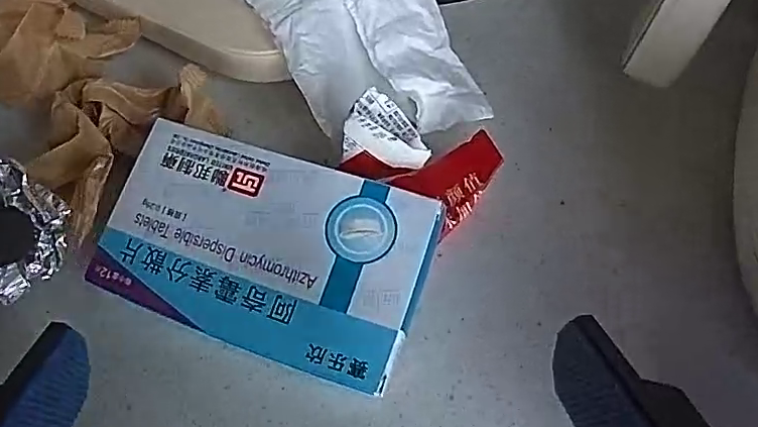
**Question:** Suppose the foil ball leans over sideways onto the red packet near (451,180). Which side of the foil ball should be propped, right or left, camera's view?
**Answer:** Right.

**Question:** To line the foil ball up vertically with the white wrapper in the picture, must the foil ball slide to the left?
**Answer:** No.

**Question:** Taking the top-left corner as the origin, which would have the maximum y pixel coordinate, the foil ball or the white wrapper?
**Answer:** The foil ball.

